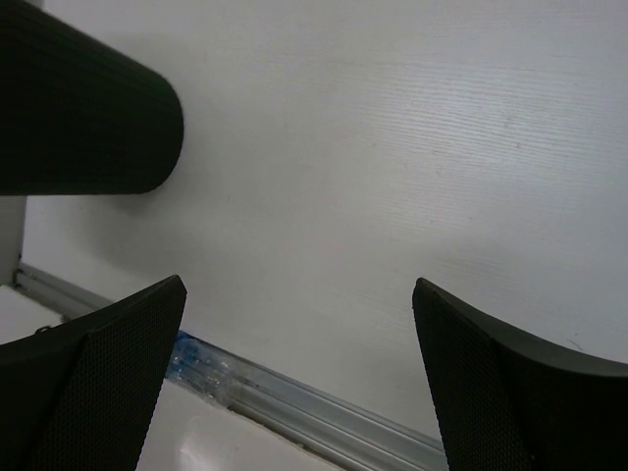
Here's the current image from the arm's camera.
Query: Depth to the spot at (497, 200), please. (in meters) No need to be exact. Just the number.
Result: 0.37
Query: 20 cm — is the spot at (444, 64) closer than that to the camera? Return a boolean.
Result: false
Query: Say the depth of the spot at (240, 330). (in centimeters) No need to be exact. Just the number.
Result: 51
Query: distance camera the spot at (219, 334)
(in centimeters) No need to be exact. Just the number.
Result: 53
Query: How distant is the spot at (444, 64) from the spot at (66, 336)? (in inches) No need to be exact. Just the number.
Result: 16
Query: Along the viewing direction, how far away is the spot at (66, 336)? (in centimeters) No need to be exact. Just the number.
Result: 9
